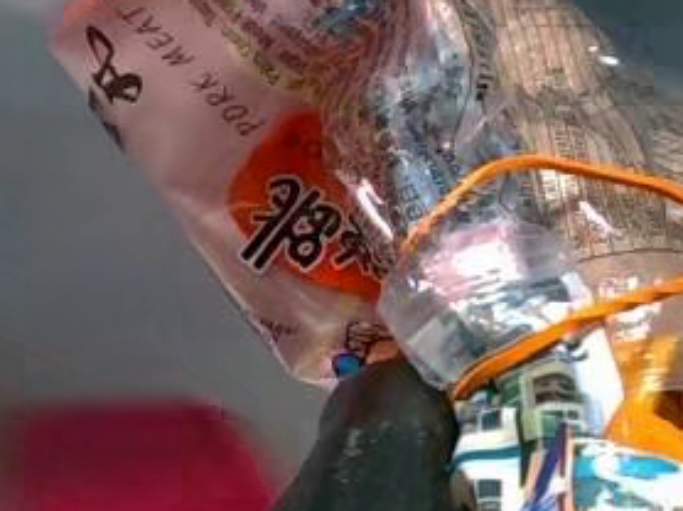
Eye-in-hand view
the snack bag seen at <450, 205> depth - 3.5 inches
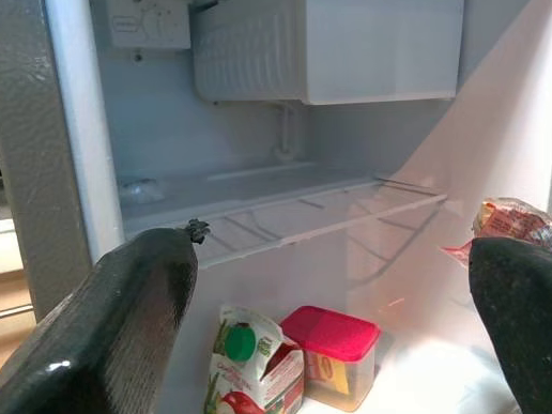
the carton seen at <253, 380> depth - 14.0 inches
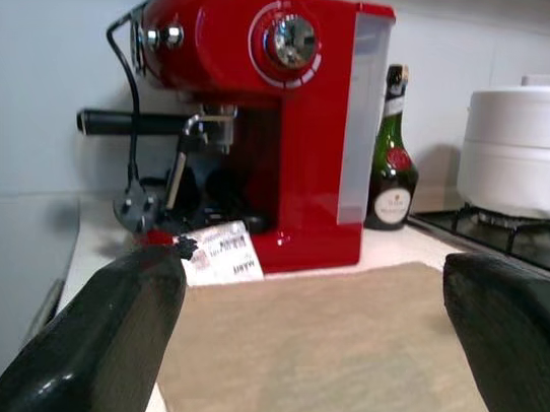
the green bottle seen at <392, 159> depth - 23.2 inches
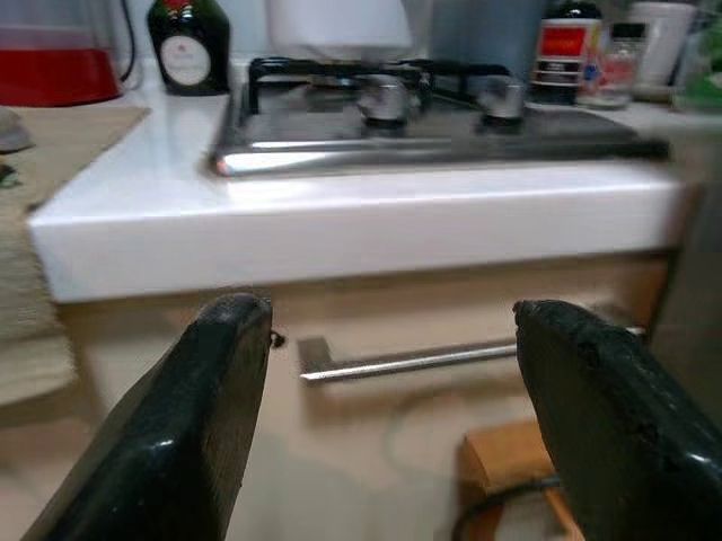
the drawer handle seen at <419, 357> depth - 9.4 inches
